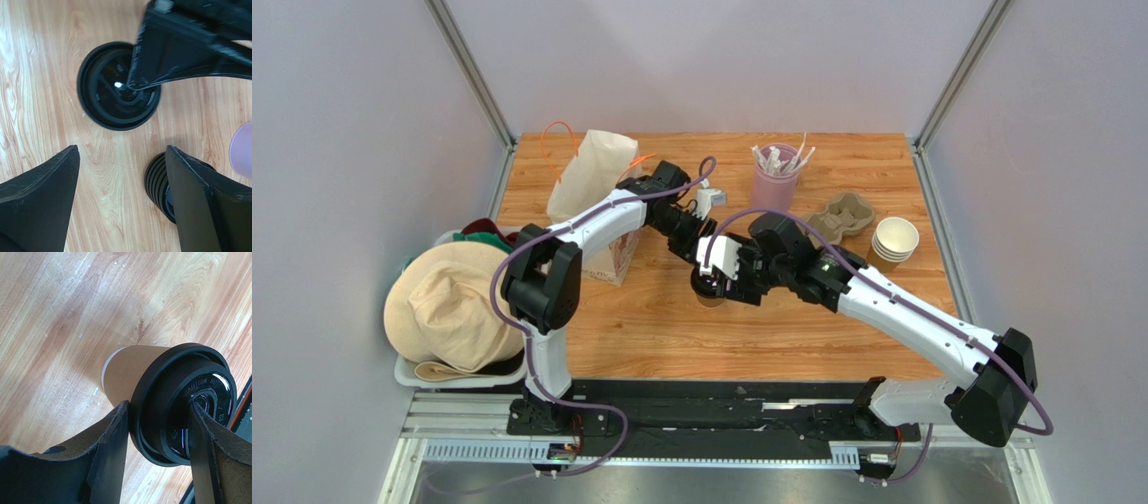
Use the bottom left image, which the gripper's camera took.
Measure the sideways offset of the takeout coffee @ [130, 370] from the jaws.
left 2.0 cm
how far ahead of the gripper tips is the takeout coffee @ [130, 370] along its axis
2.5 cm
